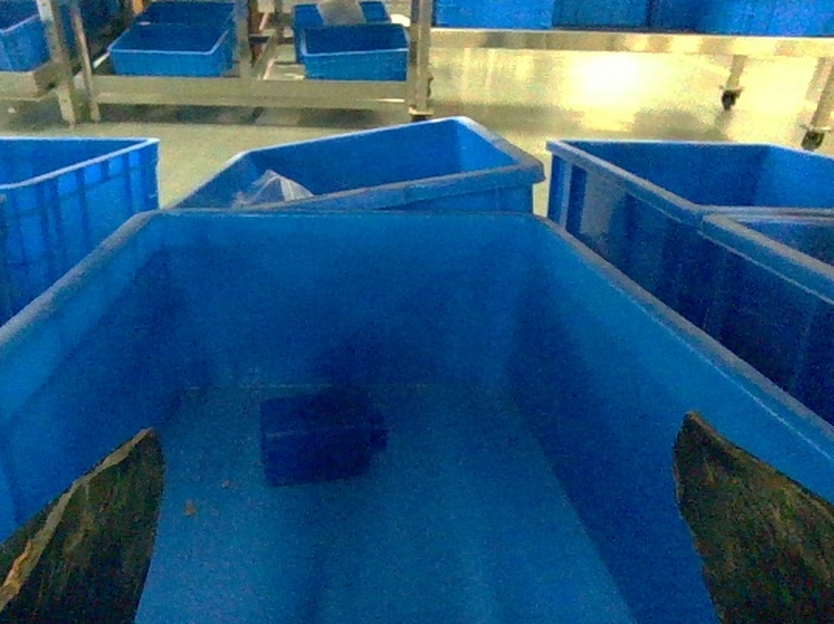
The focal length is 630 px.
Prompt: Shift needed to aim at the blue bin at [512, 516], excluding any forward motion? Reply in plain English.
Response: 3.4 inches to the right and 9.5 inches down to line up with the blue bin at [512, 516].

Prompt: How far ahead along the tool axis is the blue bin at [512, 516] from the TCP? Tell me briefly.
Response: About 8.0 inches, forward only.

